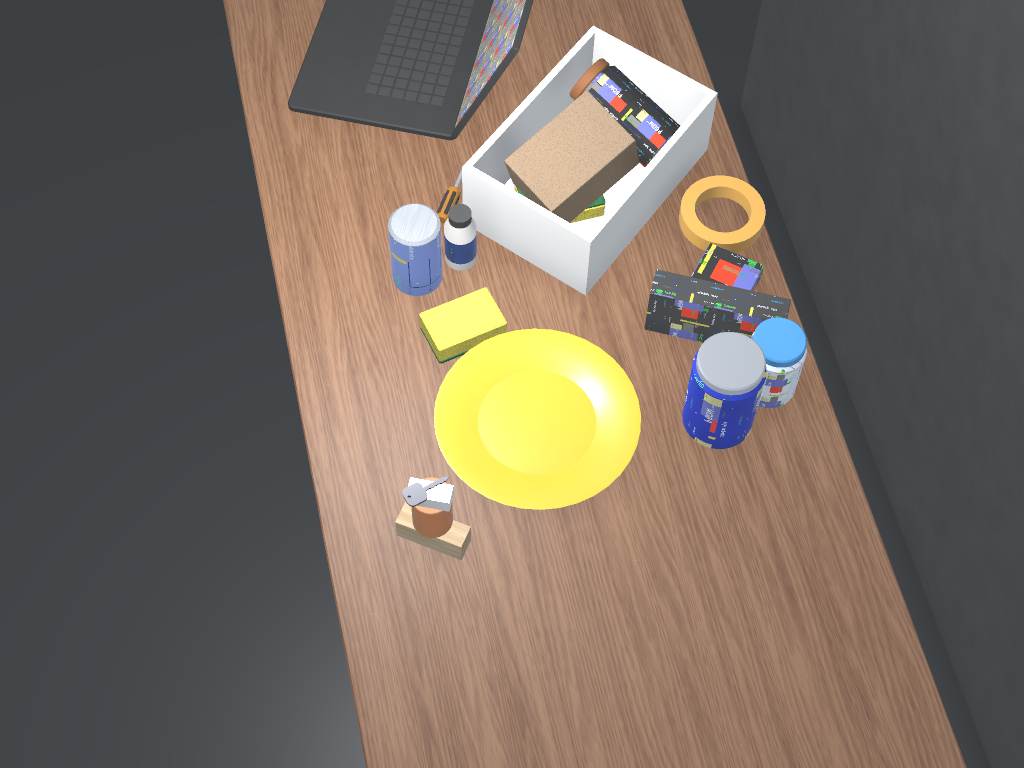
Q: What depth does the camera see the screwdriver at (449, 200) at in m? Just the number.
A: 2.24
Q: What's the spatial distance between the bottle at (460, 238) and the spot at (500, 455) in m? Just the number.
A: 0.29
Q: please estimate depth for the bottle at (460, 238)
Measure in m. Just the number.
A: 2.14
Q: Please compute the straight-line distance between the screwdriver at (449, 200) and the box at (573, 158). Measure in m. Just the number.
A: 0.19
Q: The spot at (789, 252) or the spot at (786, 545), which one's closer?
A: spot at (786, 545)
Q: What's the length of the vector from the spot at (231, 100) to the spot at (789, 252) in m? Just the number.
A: 1.12
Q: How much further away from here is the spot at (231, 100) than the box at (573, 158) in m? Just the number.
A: 1.12
